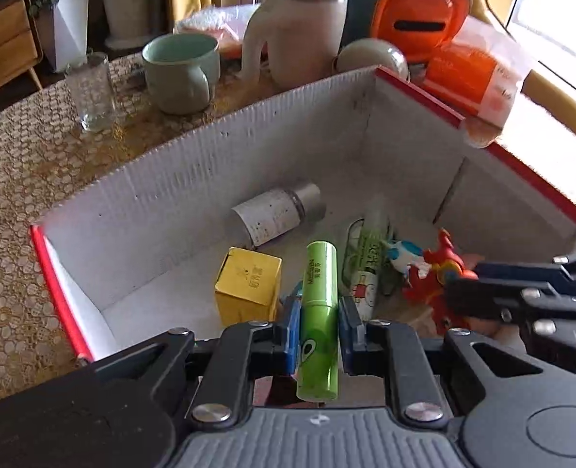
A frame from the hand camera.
How far is the point at <135, 139> from me, looking through this camera in centimetres? Reply in plain English.
Around 36.0 cm.
How far does the silver cap at <310, 202> sit from the green-and-white tube pack at <366, 253> in centimetres? Reply in plain English.
It comes to 5.6 cm.
please estimate depth for the green-and-white tube pack at <366, 253>
Give it in centimetres. Reply in plain English.
Somewhere near 24.3 cm.
Given the white jug at <297, 27> and the yellow carton at <248, 284>, return the one farther from the camera. Reply in plain English.
The more distant is the white jug.
The light green tube at <319, 308> — depth in centimetres? Reply in plain English.
Close to 13.8 cm.
Nearer to camera: the mint cup at <180, 73>, or the silver cap at <310, 202>? Reply in plain English.
The silver cap is closer to the camera.
Not the pixel distance, the real one: how far is the light green tube at <319, 308> from the mint cup at <180, 73> in centimetres? Reply in plain English.
Looks like 29.0 cm.
